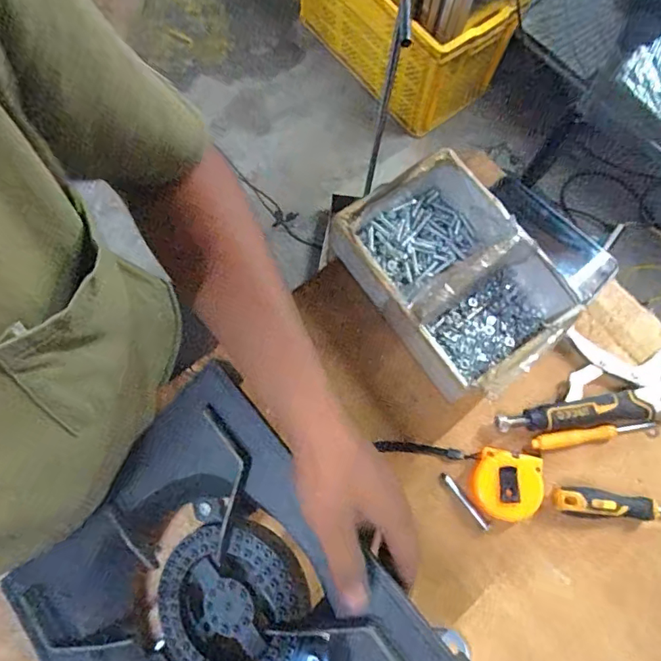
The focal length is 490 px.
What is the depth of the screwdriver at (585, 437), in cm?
50.3
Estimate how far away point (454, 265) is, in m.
0.47
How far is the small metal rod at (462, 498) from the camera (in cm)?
48.7
